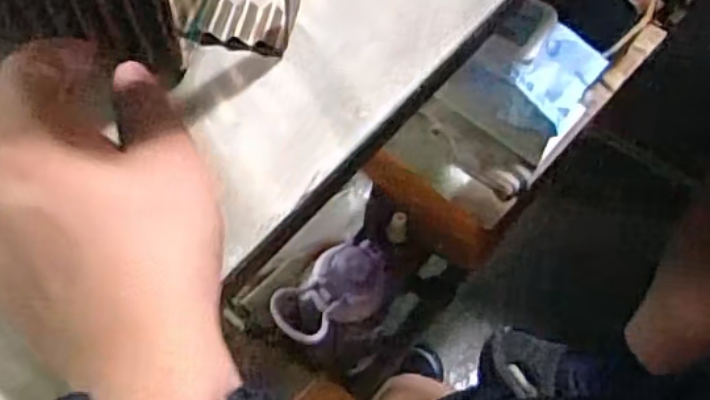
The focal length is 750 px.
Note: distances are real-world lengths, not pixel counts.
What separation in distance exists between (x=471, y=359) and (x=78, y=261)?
35.81 inches

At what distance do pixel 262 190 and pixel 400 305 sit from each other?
53.2 cm

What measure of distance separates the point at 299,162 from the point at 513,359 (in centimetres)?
73.6

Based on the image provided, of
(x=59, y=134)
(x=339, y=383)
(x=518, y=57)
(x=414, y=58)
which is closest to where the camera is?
(x=59, y=134)

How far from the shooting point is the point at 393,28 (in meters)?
0.387

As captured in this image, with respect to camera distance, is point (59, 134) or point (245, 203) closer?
point (59, 134)

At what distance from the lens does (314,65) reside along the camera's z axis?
373 millimetres

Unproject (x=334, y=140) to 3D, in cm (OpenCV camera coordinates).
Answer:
(-0.9, -2.8, 34.9)

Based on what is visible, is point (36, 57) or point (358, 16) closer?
point (36, 57)

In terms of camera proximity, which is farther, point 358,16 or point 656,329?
point 656,329

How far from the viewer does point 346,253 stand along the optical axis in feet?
2.152

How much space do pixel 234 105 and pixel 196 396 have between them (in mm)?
164

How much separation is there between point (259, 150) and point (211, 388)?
5.31 inches

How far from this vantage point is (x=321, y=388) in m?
0.770

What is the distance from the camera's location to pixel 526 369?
3.205 ft

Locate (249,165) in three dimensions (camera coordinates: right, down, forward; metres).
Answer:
(-0.048, -0.016, 0.339)

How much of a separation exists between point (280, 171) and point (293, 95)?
44 mm

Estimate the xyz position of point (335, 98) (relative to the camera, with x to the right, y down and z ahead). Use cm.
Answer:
(-0.9, -4.9, 36.2)

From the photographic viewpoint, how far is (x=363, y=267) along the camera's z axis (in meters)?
0.645

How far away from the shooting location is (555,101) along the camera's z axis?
59.5 cm

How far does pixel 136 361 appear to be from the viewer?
0.232 metres

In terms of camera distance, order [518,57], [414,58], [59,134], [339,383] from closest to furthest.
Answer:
[59,134] → [414,58] → [518,57] → [339,383]

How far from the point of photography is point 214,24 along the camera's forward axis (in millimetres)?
384
